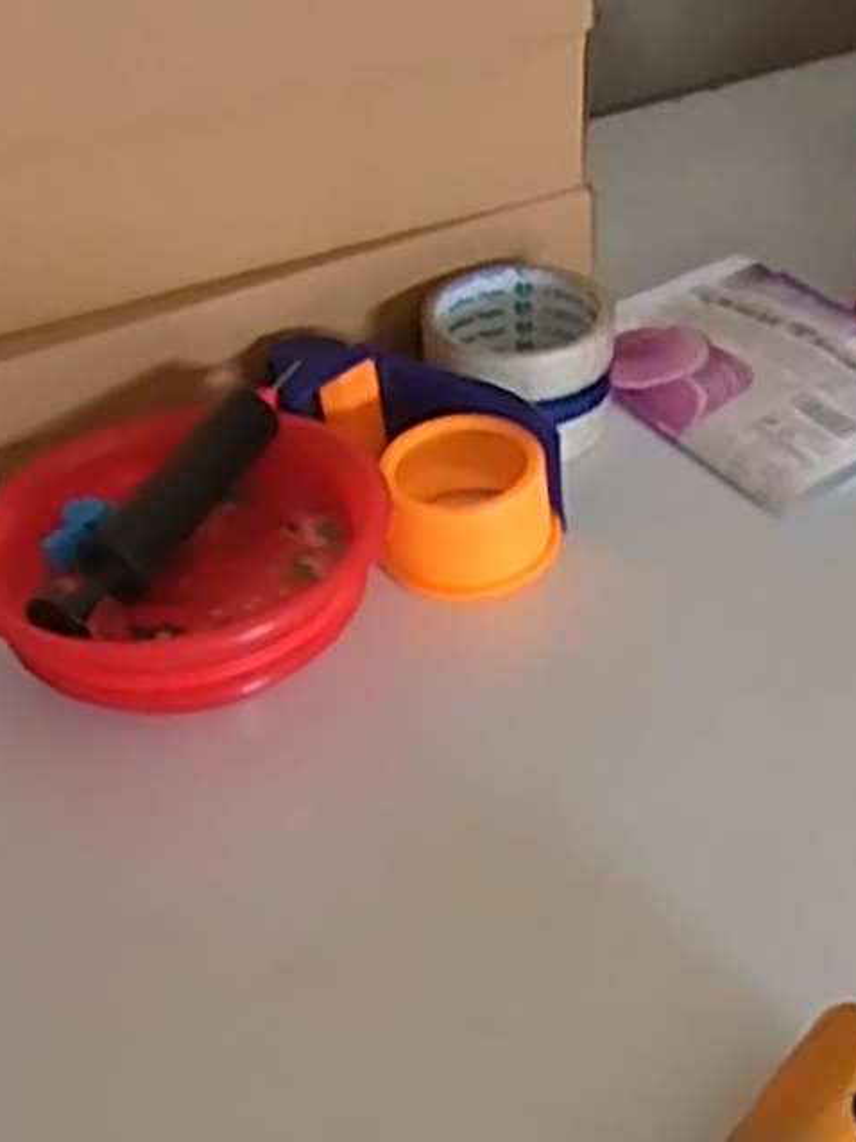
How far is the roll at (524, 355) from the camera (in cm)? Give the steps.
Edge pixels: (564, 269), (564, 462)
Physical size ~ 9.0 cm
Apparent size = 462 - 269 = 193 px
Focal length ~ 1440 px
Depth = focal length * physical size / apparent size = 1440 * 9.0 / 193 = 67.2 cm
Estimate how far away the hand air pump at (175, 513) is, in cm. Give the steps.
Edge pixels: (296, 360), (58, 634)
Physical size ~ 14.7 cm
Apparent size = sqrt((296 - 58)**2 + (634 - 360)**2) = 363 px
Depth = focal length * physical size / apparent size = 1440 * 14.7 / 363 = 58.3 cm
